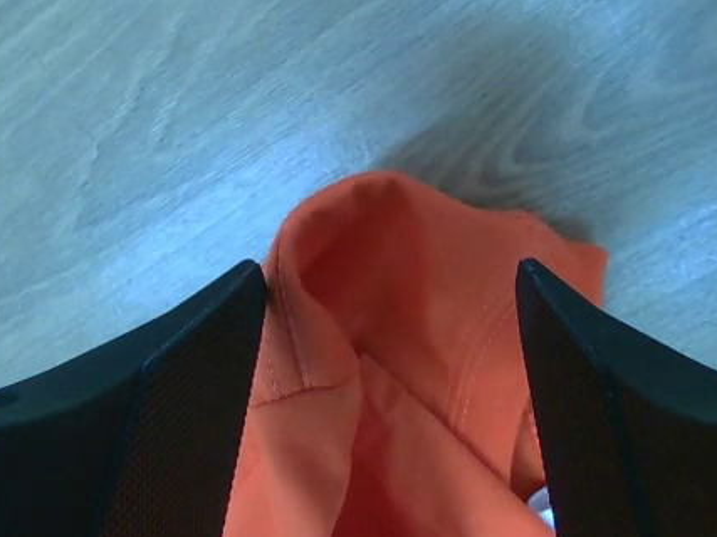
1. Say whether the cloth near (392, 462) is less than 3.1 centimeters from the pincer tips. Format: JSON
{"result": false}
